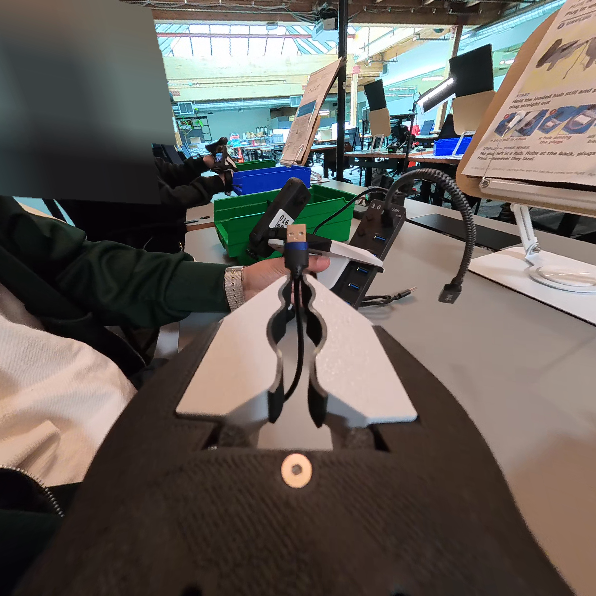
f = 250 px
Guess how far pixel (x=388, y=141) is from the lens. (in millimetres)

about 4299 millimetres

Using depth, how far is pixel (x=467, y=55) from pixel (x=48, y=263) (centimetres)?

about 225.0 centimetres

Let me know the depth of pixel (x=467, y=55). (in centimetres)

about 148.3 centimetres

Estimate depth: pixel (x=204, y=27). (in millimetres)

about 4930 millimetres

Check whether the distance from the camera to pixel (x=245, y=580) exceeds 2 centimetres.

yes

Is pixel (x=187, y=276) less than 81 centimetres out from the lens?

yes

